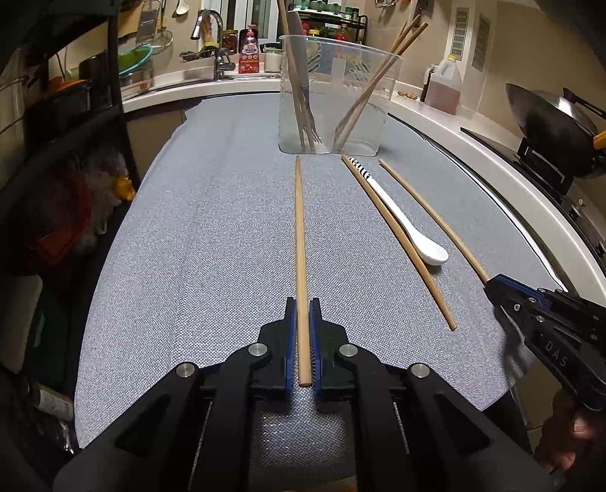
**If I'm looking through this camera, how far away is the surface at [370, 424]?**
It's about 45 millimetres away.

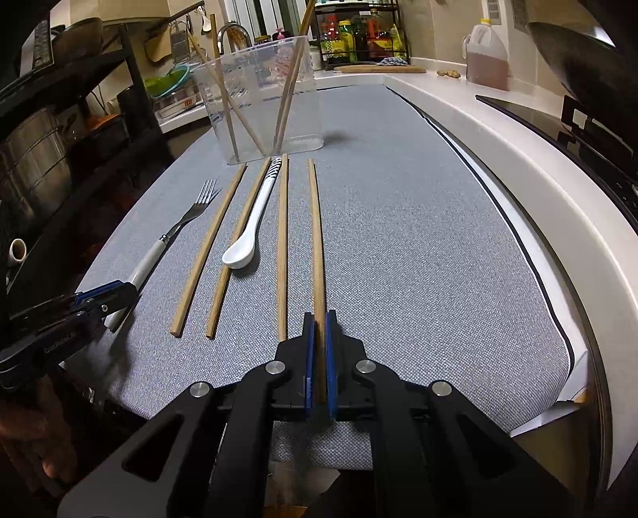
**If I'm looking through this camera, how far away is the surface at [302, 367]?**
It's about 83 millimetres away.

